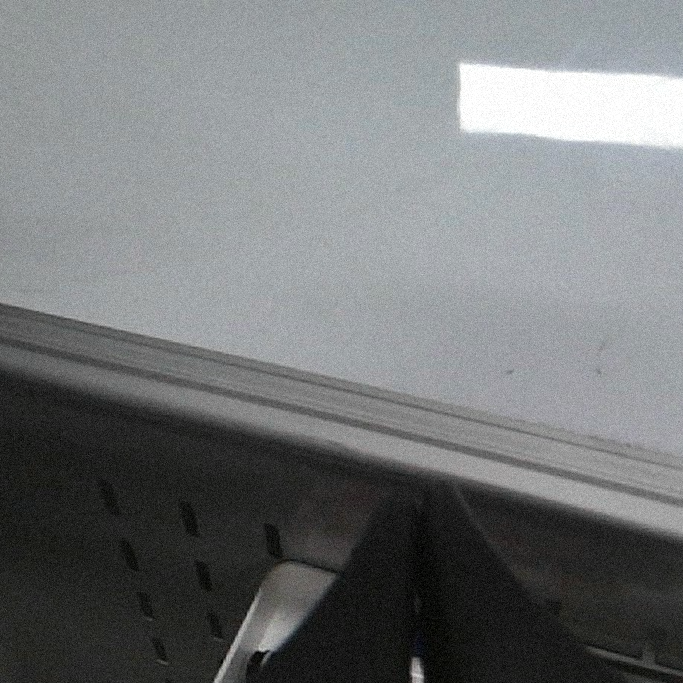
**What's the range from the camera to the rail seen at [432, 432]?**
about 0.219 meters

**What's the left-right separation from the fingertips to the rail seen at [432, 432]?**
right: 0.004 meters

